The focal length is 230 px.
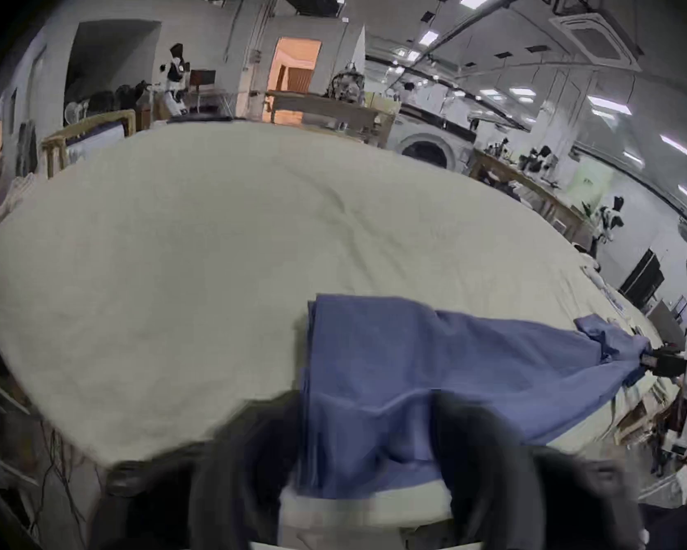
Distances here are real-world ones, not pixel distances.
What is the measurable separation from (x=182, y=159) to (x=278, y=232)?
1.162ft

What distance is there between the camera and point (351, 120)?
1.42 meters

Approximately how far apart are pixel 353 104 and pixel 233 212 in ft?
4.98

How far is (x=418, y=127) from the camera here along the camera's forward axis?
129.3cm

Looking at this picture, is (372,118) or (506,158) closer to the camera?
(372,118)

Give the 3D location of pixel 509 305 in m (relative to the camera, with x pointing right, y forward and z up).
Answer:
(0.234, 0.273, -0.041)

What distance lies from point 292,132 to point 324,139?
123mm

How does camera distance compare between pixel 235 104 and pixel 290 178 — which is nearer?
pixel 290 178

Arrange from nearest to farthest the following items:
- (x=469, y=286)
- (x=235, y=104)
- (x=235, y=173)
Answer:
(x=469, y=286), (x=235, y=173), (x=235, y=104)

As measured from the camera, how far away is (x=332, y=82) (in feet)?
4.47

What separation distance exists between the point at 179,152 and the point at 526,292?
77.6cm

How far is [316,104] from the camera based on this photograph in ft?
4.38

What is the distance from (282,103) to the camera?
1357 mm

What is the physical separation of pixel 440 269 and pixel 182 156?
0.56 m

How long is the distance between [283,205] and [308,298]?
16.8 cm

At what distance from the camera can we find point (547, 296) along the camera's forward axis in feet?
1.07

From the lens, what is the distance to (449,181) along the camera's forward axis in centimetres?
75.9

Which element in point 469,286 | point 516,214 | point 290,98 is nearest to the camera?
point 469,286

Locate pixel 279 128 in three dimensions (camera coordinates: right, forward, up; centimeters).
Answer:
(-26.4, 80.0, 58.1)

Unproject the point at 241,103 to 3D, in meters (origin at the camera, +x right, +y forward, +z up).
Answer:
(-2.520, 4.361, 4.132)

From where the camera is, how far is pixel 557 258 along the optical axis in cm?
52.0

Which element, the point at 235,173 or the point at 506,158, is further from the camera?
the point at 506,158

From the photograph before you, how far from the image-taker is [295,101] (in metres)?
1.33
